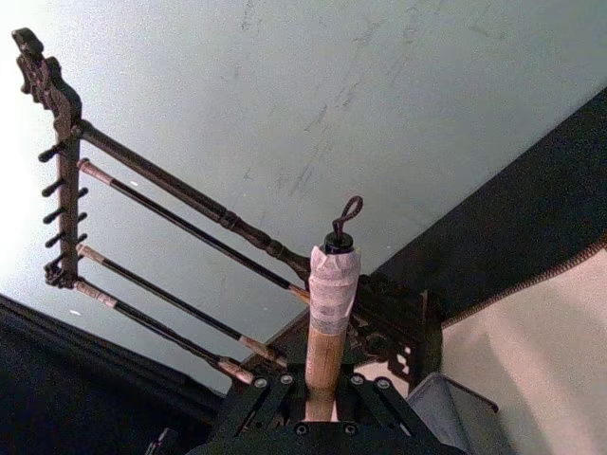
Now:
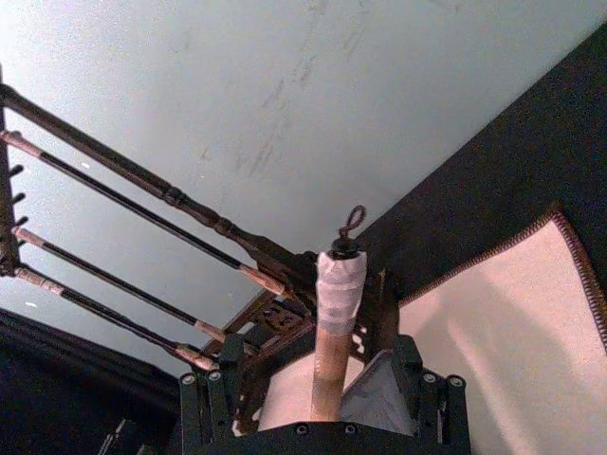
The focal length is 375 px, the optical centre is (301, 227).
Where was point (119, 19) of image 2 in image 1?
[174, 52]
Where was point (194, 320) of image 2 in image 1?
[239, 335]
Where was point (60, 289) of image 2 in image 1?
[113, 302]
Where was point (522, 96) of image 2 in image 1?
[568, 118]
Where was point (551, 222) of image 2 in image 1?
[603, 249]
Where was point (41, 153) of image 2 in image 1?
[111, 179]
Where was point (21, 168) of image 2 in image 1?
[86, 190]
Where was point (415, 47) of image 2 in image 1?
[458, 73]
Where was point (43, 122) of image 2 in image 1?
[114, 153]
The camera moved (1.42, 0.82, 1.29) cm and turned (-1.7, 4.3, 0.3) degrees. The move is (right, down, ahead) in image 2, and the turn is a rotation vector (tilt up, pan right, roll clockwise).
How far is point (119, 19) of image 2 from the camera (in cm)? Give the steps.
Same point in image 1: (174, 52)
Lens distortion: small
Corrected for the turn = (174, 52) rotated by (1.7, -4.3, -0.3) degrees = (139, 34)
Shift in x = 139 - 119 = 20 px
Pixels from centre = 139 - 301 = -162 px
Depth = (focal length × move right - pixels from centre × move ahead) / shift = (375 × 1.42 - (-162) × 1.29) / 20 = (532.5 - (-208.98)) / 20 = 741.48 / 20 = 37.1 cm
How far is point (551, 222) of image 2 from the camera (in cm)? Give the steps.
Same point in image 1: (603, 249)
Lens distortion: small
Corrected for the turn = (603, 249) rotated by (1.7, -4.3, -0.3) degrees = (559, 236)
Shift in y = 236 - 222 = 14 px
Pixels from centre = 236 - 227 = 9 px
Depth = (focal length × move down - pixels from centre × move ahead) / shift = (375 × 0.82 - 9 × 1.29) / 14 = (307.5 - 11.61) / 14 = 295.89 / 14 = 21.1 cm
